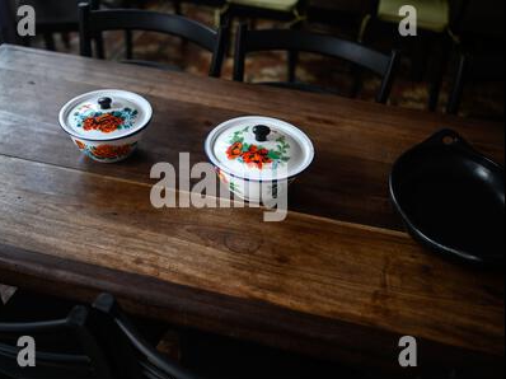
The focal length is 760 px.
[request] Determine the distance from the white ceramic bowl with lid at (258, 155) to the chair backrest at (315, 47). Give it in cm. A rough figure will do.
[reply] ~58 cm
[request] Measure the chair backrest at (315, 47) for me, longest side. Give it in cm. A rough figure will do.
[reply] ~40 cm
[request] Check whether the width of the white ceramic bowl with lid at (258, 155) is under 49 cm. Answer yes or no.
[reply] Yes
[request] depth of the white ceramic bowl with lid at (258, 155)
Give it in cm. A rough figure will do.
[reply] ~142 cm
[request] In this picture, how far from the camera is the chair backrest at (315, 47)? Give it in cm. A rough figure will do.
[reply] ~189 cm
